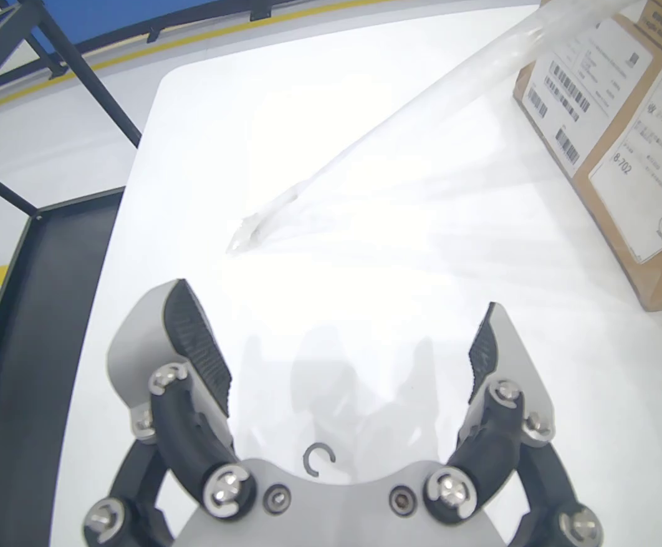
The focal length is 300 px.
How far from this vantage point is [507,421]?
0.071 meters

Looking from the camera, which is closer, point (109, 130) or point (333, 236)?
point (333, 236)

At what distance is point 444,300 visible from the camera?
0.204m

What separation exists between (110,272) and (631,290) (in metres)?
0.406

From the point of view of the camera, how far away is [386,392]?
182mm

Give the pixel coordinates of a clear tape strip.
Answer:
(407, 116)

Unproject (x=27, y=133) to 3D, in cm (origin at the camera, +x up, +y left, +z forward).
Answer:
(78.9, 171.2, 163.9)

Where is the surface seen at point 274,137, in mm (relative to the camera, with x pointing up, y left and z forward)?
(140, 58, 313)

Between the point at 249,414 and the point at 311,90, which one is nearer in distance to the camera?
the point at 249,414

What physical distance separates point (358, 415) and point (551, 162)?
0.254 metres

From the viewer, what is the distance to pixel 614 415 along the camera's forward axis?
0.153 m

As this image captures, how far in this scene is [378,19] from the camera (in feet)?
5.566

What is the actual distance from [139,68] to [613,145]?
2.346m

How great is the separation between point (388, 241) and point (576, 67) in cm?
18.1

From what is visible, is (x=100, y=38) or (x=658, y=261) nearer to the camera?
(x=658, y=261)

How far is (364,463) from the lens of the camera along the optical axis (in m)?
0.164

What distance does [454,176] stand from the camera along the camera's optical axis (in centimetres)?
25.3

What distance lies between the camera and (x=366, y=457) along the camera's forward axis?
0.166 m
